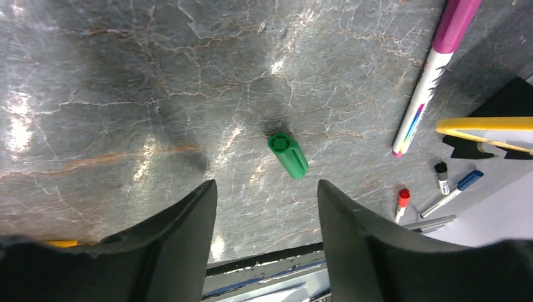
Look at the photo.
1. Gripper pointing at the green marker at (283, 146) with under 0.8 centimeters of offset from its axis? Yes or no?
no
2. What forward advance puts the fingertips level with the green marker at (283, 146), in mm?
15 millimeters
